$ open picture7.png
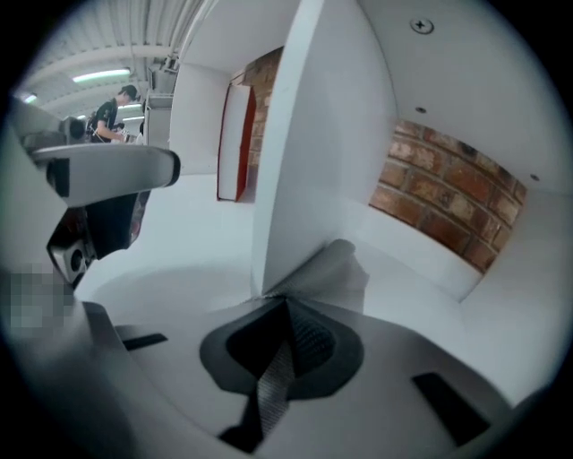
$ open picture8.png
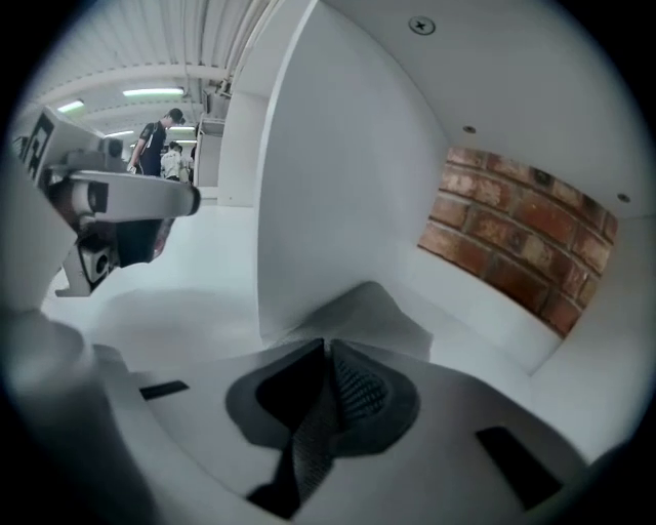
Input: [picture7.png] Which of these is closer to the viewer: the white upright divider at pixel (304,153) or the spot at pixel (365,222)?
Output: the white upright divider at pixel (304,153)
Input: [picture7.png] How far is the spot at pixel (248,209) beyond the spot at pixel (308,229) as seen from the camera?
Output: 0.214 m
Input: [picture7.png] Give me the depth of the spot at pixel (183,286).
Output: 0.121 m
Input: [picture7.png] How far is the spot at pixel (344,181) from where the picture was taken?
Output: 0.113 m
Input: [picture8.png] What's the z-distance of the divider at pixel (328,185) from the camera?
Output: 0.085 m
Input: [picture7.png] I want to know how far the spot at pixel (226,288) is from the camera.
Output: 0.134 m
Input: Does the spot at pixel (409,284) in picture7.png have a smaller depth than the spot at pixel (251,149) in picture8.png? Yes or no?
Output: yes
